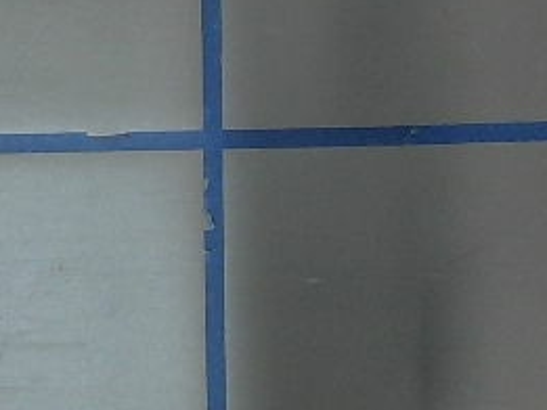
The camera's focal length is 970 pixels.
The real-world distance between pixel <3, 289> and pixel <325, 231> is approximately 170 mm.
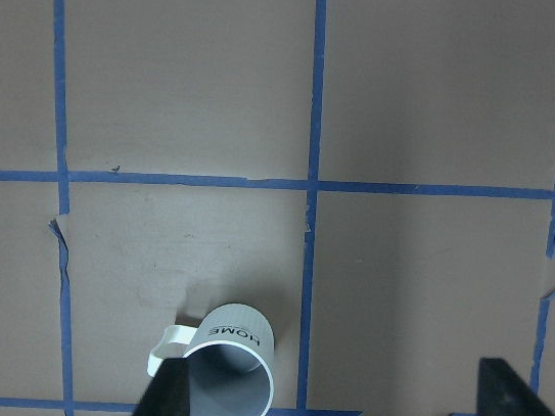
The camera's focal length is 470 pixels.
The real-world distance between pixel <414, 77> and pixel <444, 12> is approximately 64 mm.
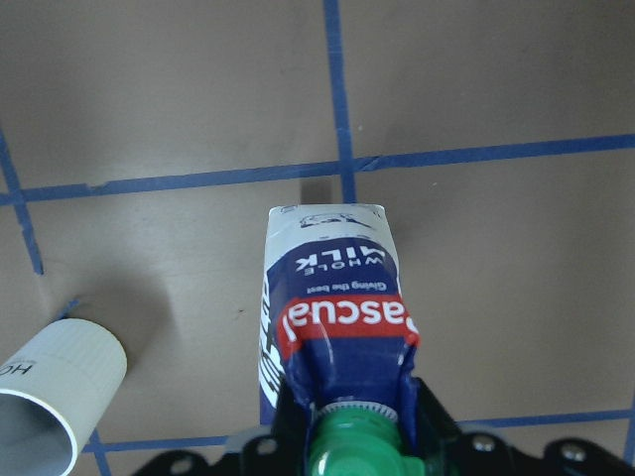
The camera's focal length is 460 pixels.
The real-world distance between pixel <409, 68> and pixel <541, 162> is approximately 117 mm.
